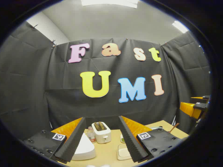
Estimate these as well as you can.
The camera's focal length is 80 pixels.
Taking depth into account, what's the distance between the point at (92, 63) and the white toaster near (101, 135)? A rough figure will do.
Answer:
888 mm
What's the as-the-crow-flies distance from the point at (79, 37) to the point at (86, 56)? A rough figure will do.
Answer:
1885 mm
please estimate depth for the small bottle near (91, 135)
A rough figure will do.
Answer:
460 mm
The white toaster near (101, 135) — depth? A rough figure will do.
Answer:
447 mm
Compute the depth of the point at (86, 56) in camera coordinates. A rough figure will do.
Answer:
883 mm
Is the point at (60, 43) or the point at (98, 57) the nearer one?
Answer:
The point at (98, 57)
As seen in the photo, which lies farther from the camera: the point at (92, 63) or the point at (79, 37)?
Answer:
The point at (79, 37)
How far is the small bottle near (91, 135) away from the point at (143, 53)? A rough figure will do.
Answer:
1327 mm
